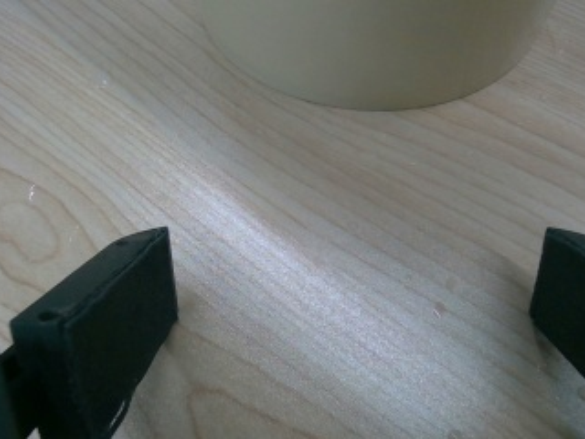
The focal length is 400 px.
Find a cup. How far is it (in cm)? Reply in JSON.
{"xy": [353, 53], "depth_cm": 11.0}
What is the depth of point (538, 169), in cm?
11.8
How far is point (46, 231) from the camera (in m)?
0.111
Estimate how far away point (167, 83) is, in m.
0.136
